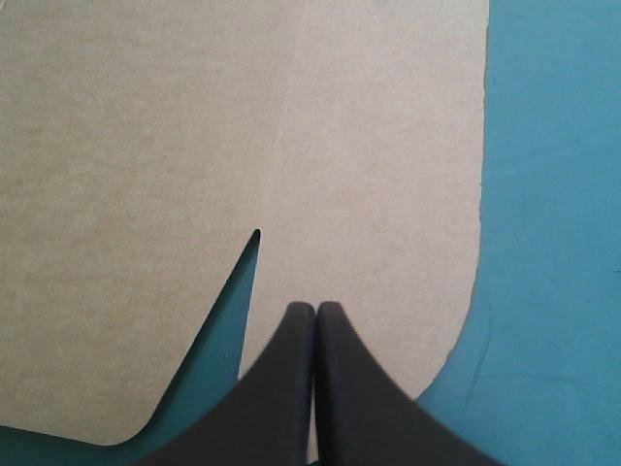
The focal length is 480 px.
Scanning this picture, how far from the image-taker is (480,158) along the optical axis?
0.219 meters

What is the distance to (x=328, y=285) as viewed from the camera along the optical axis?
0.197 m

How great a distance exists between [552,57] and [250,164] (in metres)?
0.159

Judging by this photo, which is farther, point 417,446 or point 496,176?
point 496,176

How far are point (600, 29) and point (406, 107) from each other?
0.111 metres

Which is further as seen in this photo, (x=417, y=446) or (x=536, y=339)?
(x=536, y=339)

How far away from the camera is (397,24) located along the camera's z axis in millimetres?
245

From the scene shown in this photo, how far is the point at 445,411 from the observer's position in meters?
0.182

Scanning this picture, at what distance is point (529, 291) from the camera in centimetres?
20.0

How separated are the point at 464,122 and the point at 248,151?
0.101 meters

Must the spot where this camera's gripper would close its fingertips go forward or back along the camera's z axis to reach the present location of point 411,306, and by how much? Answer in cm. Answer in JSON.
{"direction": "forward", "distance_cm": 7.0}

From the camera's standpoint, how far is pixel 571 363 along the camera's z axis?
18.8cm

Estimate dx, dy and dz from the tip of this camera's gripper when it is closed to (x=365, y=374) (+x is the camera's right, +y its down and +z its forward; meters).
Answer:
(0.009, -0.003, -0.037)

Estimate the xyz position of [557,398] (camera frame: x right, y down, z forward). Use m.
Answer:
(0.094, 0.072, 0.184)

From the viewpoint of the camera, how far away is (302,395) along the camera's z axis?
78mm

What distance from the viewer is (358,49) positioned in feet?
0.792

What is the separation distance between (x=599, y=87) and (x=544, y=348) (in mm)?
129

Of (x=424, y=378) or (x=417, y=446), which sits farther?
(x=424, y=378)

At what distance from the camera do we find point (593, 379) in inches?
7.29

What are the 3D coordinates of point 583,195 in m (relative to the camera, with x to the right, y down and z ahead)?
(0.121, -0.007, 0.214)

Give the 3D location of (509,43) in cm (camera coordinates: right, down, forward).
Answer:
(10.1, -8.5, 24.4)

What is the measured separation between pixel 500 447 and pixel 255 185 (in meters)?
0.140

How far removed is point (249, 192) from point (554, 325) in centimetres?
13.7

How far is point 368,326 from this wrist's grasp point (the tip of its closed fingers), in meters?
0.073

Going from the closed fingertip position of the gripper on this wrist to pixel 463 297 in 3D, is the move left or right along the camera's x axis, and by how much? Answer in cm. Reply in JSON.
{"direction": "right", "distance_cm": 6.1}
